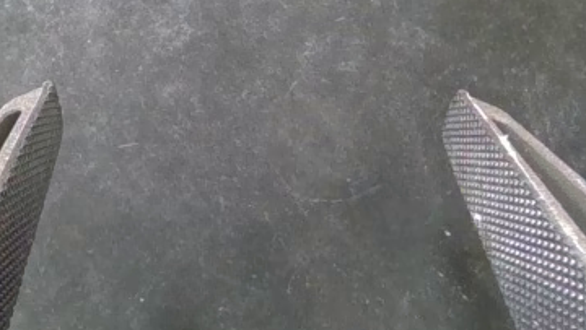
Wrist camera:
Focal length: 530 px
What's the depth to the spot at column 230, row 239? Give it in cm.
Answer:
Estimated at 19.2 cm.
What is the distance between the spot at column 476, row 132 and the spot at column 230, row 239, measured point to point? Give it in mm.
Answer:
The distance is about 96 mm.
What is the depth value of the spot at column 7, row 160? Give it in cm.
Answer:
It's 10.0 cm away.
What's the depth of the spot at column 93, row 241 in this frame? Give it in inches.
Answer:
7.9 in.
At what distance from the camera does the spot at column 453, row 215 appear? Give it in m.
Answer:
It's roughly 0.179 m from the lens.
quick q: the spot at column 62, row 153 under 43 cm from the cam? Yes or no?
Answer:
Yes.
